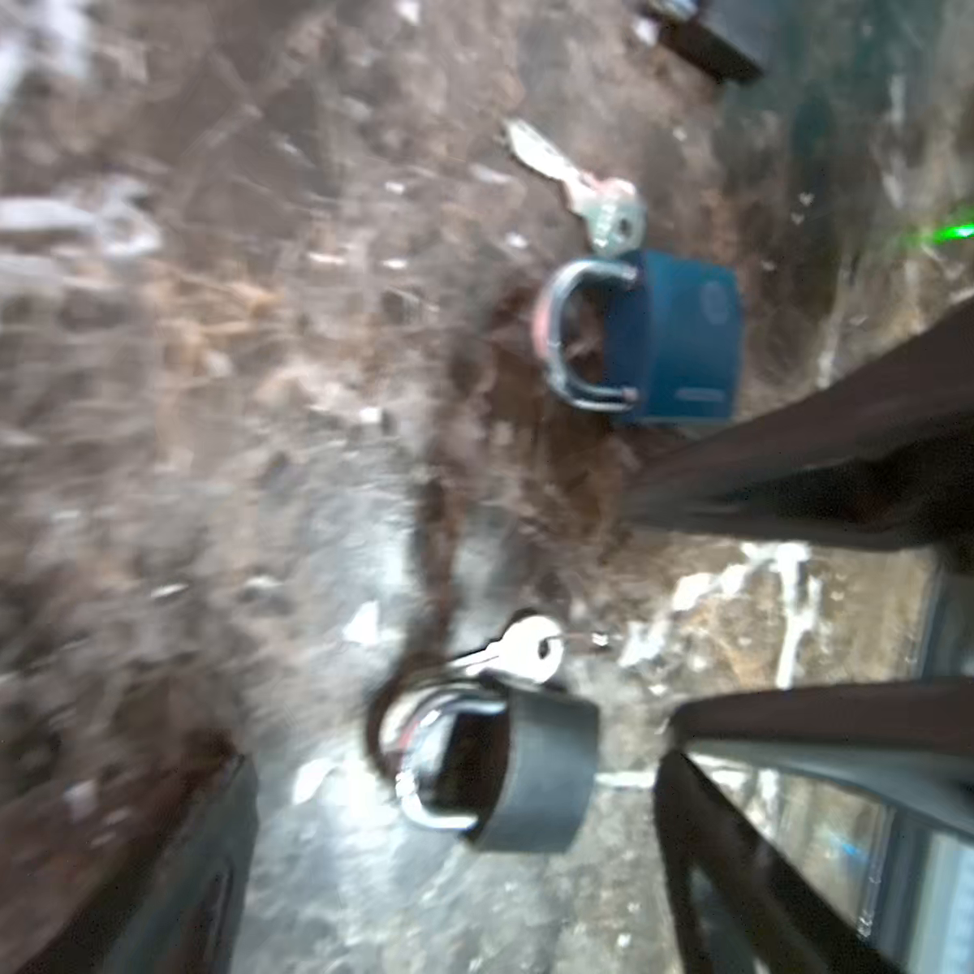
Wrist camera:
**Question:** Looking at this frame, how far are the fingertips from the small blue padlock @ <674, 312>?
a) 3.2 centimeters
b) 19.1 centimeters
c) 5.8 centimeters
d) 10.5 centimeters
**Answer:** d) 10.5 centimeters

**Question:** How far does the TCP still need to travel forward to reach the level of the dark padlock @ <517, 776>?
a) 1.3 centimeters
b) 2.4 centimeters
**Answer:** a) 1.3 centimeters

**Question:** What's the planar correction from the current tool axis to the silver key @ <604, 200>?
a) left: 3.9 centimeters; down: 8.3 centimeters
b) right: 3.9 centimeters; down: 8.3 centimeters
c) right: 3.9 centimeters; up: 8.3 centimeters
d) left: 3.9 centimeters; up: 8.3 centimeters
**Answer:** c) right: 3.9 centimeters; up: 8.3 centimeters

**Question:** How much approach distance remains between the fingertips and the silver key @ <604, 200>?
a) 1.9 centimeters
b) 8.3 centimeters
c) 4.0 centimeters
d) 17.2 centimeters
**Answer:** b) 8.3 centimeters

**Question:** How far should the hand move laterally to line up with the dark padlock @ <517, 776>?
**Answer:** Right: 1.5 centimeters.

